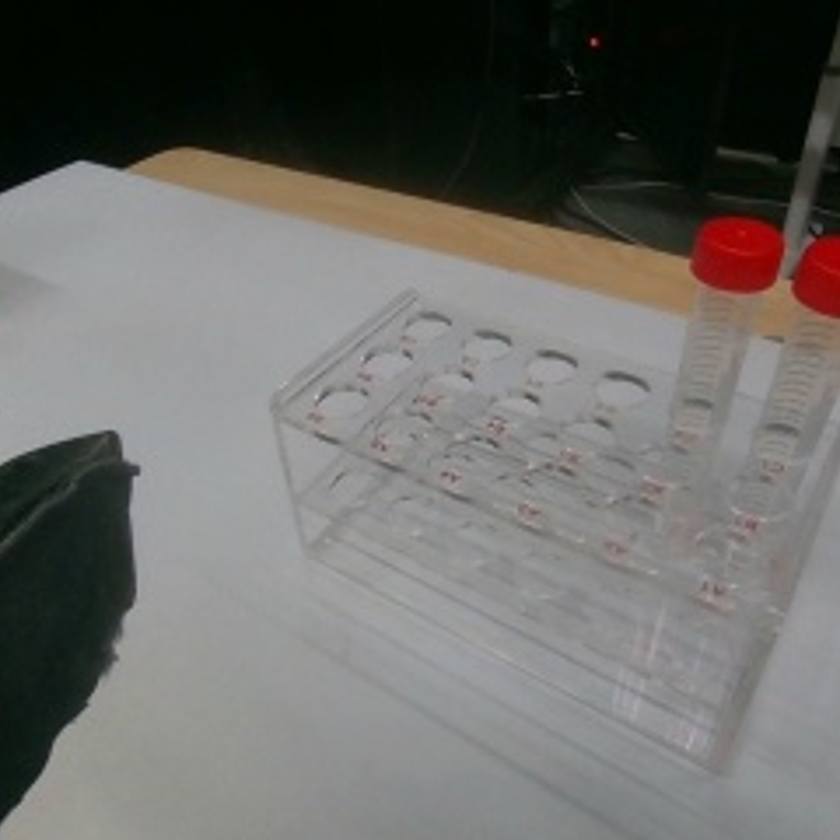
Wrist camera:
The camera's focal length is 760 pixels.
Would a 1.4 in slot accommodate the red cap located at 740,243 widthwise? yes
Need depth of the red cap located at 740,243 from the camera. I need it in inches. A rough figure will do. 7 in
